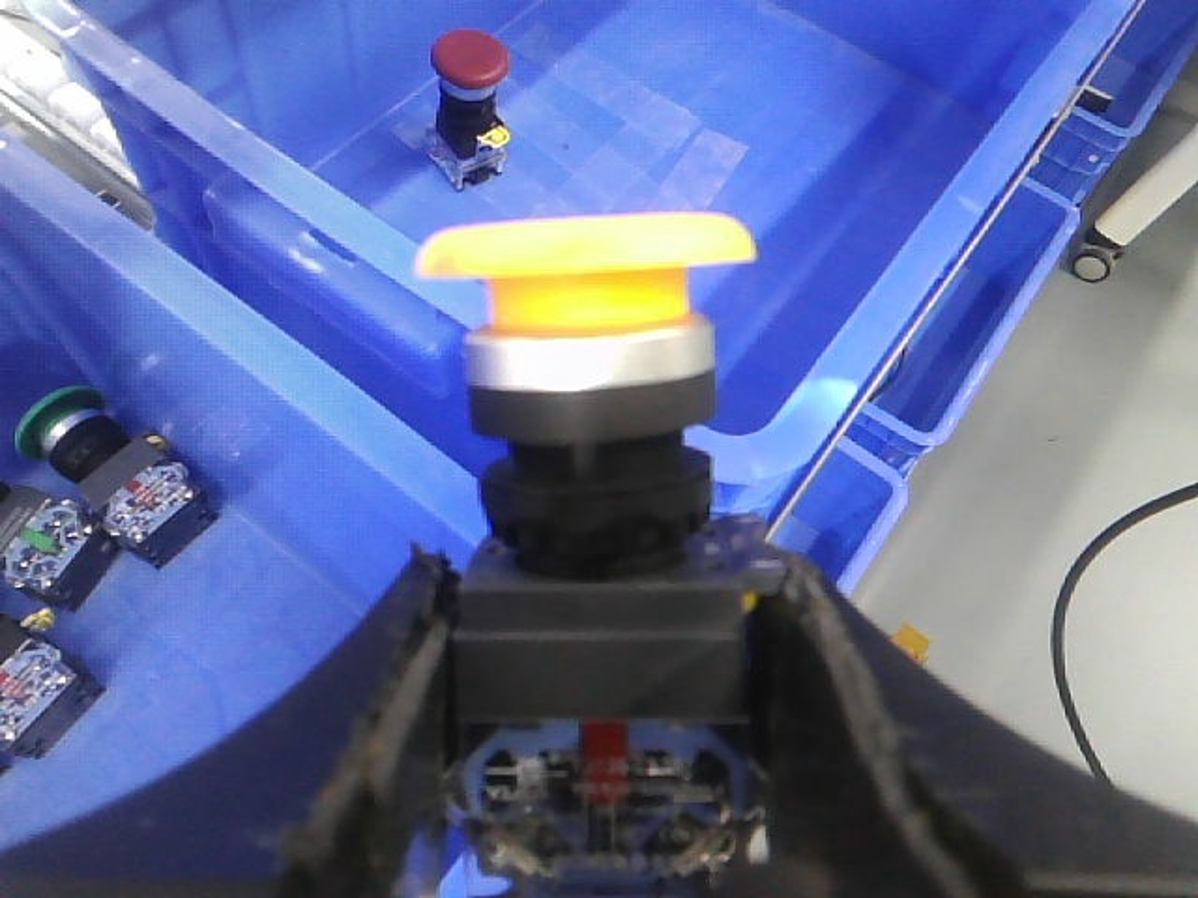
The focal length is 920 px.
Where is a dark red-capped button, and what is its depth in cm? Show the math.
Pixel: (472, 60)
Endpoints: (431, 58), (508, 58)
Size in the image = 508 − 431 = 77 px
Actual size ≈ 4.0 cm
Distance from the camera = focal length × actual size ÷ size in the image = 920 × 4.0 ÷ 77 = 47.8 cm
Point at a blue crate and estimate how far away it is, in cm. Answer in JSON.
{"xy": [983, 289], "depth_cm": 127.9}
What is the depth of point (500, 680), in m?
0.10
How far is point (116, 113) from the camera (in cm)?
33.9
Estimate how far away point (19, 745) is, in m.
0.33
